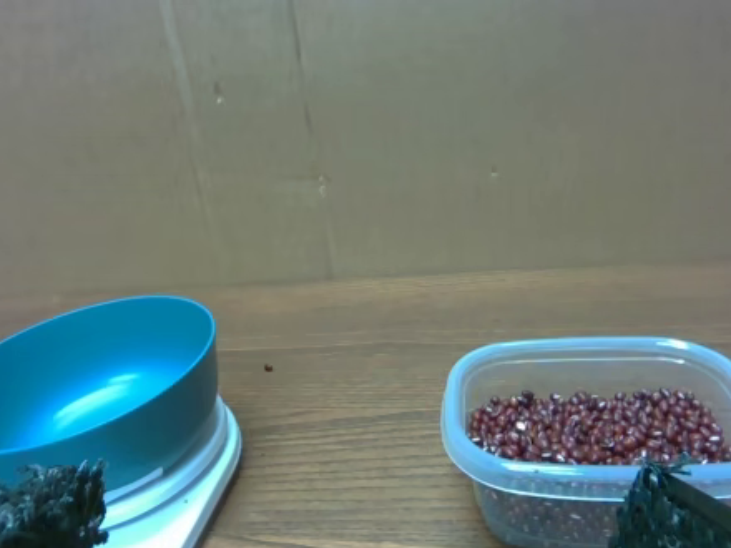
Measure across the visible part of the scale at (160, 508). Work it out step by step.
Real size: about 5.1 cm
Edge pixels: (130, 484), (207, 528)
Size in the image = sqrt((207 - 130)^2 + (528 - 484)^2) = 89 px
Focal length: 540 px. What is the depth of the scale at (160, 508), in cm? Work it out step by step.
Depth = focal length * real size / size in the image = 540 * 5.1 / 89 = 30.9 cm
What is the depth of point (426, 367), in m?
0.45
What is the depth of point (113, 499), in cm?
29.1
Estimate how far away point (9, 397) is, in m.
0.36
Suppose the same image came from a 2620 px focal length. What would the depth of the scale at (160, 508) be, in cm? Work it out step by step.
Depth = focal length * real size / size in the image = 2620 * 5.1 / 89 = 150.1 cm
